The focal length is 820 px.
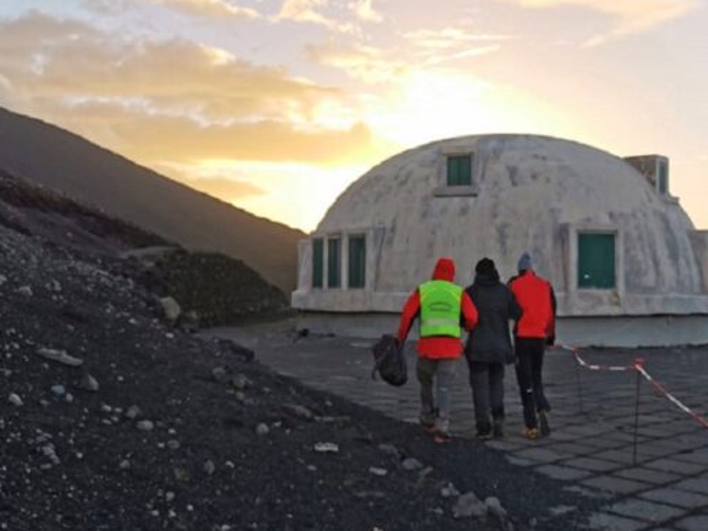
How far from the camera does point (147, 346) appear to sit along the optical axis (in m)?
8.49

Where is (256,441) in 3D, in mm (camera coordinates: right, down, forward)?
(-758, 1375, 6429)

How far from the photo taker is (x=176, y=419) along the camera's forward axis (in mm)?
6492

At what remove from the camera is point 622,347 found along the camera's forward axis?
21.8m

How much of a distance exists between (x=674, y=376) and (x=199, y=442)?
12041mm

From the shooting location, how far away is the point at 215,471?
564 centimetres

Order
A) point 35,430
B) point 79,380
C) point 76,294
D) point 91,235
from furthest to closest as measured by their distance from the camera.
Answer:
1. point 91,235
2. point 76,294
3. point 79,380
4. point 35,430

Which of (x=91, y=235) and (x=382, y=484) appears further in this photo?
(x=91, y=235)

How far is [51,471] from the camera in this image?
5103 mm

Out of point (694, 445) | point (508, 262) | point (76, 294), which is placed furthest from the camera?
point (508, 262)

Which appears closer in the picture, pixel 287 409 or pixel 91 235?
pixel 287 409

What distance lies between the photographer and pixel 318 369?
15.8 metres

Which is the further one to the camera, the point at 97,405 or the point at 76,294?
the point at 76,294

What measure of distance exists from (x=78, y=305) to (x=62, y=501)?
4.57m

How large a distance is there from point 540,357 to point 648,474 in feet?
6.56

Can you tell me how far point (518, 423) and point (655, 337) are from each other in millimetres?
14552

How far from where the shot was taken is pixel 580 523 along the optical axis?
5.58 m

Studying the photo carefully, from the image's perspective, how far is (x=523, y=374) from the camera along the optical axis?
8.66 m

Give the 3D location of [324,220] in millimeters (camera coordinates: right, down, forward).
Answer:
(-952, -1451, 26615)

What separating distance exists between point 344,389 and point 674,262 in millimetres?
14487

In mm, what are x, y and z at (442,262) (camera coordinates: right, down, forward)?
(920, -30, 8434)

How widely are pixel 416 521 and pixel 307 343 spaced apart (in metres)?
17.6

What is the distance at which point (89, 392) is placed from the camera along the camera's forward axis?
21.7 feet
